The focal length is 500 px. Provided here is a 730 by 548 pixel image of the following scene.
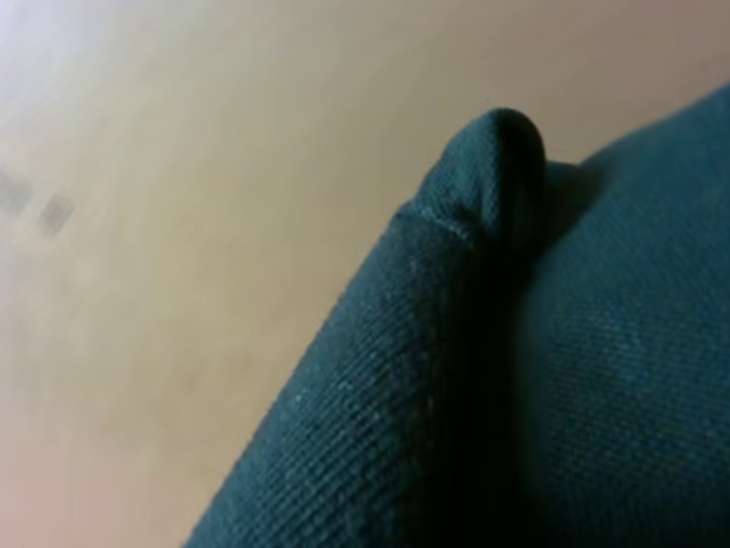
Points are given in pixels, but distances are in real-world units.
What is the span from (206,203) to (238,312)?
6.5cm

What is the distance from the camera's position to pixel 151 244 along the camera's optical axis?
232mm

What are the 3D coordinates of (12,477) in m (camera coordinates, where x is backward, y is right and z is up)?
(-0.400, -0.295, -0.170)

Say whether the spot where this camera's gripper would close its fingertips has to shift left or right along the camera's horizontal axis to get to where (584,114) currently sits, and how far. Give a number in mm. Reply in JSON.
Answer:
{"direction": "right", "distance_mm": 79}

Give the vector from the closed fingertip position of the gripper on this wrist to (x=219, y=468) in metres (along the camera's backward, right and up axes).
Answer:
(-0.258, -0.102, -0.106)

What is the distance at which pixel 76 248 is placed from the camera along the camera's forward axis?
0.790ft

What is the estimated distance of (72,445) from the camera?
0.362m

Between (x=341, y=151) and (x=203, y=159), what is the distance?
0.058 meters

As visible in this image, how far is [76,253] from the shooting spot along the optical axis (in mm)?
242

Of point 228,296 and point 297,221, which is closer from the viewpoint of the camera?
point 297,221

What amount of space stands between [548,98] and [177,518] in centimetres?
41.8

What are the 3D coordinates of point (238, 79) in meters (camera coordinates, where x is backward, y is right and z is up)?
(-0.179, -0.047, 0.071)

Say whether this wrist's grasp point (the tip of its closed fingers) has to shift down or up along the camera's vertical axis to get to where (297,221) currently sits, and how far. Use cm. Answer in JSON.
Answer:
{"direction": "up", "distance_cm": 5.7}

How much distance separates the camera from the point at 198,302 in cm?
25.3

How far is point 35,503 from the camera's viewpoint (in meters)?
0.422

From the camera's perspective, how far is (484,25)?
0.521 ft

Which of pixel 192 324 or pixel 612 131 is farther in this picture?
pixel 192 324

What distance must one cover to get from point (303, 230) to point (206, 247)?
0.050 m

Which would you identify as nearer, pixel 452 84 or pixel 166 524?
pixel 452 84

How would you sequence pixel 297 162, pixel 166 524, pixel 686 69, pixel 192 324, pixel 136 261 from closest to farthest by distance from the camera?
pixel 686 69 → pixel 297 162 → pixel 136 261 → pixel 192 324 → pixel 166 524

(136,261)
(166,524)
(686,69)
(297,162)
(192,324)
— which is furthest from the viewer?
(166,524)

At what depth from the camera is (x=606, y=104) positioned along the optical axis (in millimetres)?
169

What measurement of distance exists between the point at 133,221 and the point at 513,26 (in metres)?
0.178

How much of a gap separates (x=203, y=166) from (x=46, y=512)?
16.04 inches

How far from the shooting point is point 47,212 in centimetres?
22.8

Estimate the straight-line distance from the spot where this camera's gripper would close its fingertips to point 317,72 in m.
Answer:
0.132

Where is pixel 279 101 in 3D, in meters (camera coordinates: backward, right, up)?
(-0.182, -0.032, 0.064)
